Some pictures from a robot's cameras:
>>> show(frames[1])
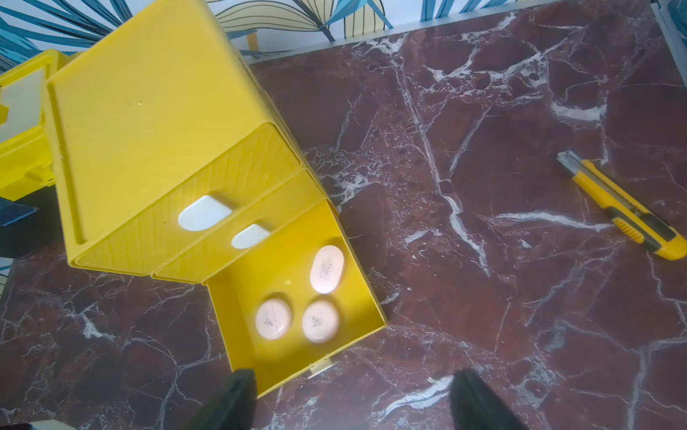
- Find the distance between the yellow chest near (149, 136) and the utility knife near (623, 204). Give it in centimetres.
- 50.3 centimeters
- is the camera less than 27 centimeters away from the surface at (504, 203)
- no
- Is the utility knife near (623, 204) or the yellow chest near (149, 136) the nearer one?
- the yellow chest
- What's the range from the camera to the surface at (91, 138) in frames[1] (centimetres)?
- 26.3 centimeters
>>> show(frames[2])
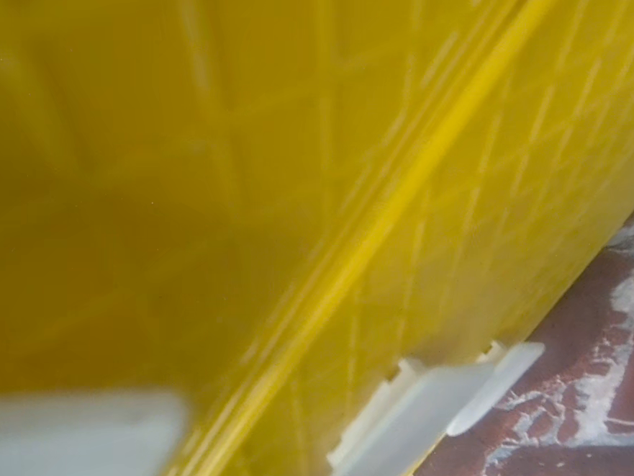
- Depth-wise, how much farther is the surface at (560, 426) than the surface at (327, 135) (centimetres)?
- 11.9 centimeters
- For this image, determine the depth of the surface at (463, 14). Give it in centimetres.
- 5.4 centimeters
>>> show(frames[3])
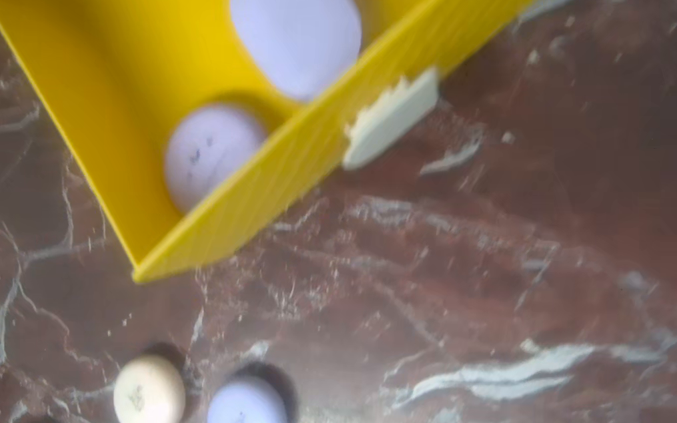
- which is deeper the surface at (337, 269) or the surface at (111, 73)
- the surface at (337, 269)
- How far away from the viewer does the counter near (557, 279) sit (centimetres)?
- 24.2 centimeters
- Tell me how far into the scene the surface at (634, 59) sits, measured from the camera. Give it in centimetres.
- 23.9 centimeters
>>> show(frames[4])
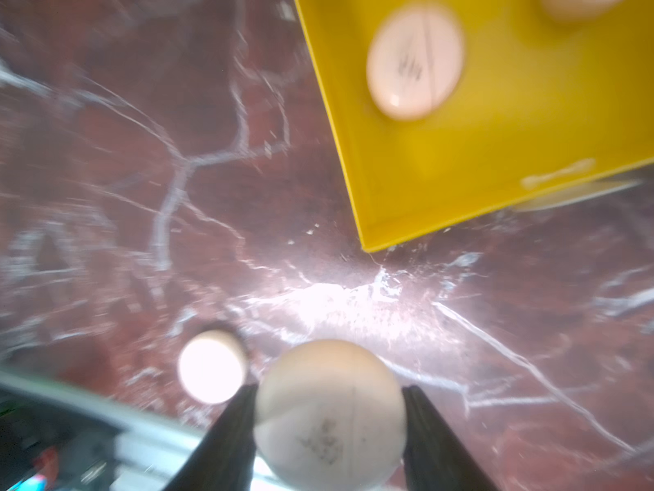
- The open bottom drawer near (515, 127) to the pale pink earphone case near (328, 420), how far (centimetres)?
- 17.3 centimeters
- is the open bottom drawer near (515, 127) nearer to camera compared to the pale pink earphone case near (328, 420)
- no
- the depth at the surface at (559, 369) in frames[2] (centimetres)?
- 17.4 centimeters
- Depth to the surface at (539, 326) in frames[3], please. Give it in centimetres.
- 24.2 centimeters
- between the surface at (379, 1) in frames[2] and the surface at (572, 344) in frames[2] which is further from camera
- the surface at (572, 344) in frames[2]
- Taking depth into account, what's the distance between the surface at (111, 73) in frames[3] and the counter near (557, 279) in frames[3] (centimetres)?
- 24.1 centimeters
